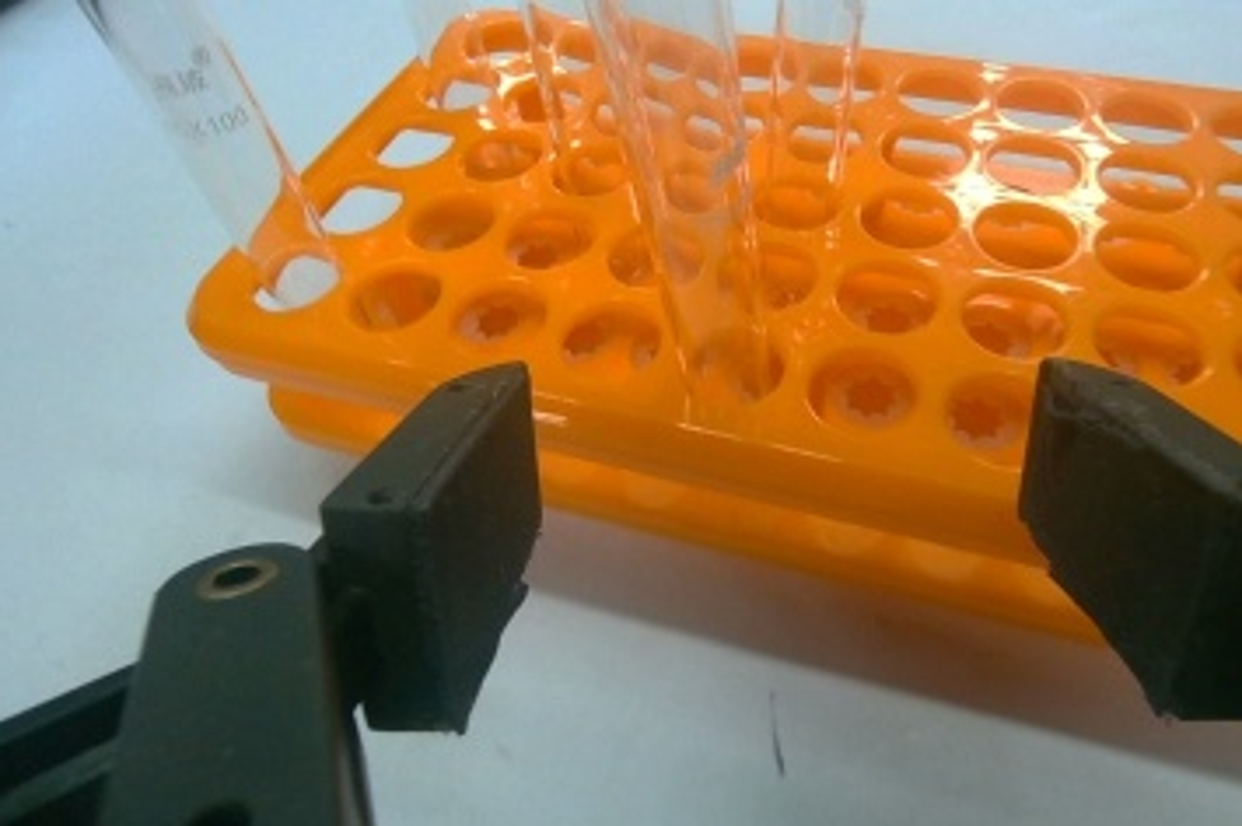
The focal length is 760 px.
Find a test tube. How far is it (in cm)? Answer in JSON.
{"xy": [246, 162], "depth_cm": 12.5}
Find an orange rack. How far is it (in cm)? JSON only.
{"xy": [1173, 232], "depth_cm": 14.4}
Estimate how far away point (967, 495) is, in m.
0.115
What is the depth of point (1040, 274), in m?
0.139
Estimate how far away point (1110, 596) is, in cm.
8.2
